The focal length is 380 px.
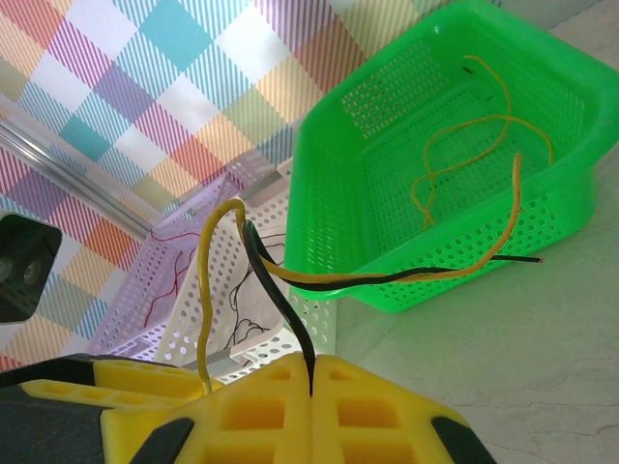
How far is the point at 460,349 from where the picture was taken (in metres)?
0.287

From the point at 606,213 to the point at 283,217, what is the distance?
40.7cm

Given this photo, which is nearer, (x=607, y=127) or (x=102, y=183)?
(x=607, y=127)

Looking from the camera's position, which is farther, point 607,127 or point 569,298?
point 569,298

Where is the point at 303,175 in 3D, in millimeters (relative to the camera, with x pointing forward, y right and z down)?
(442, -2, -67)

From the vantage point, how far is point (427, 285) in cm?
30.5

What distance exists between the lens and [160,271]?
31.30 inches

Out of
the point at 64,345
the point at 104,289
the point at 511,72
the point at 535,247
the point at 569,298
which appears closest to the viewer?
the point at 569,298

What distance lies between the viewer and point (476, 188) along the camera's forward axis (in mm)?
371

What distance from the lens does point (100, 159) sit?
828 mm

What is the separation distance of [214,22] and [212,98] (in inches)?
4.99

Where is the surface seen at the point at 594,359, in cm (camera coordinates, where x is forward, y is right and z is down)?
(22.8, 17.5, 7.6)

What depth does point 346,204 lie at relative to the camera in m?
0.468

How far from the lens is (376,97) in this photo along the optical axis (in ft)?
1.756

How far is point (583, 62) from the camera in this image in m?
0.246

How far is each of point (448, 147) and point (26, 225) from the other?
41.4cm

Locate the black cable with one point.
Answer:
(281, 304)

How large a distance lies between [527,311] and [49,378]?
0.291 m
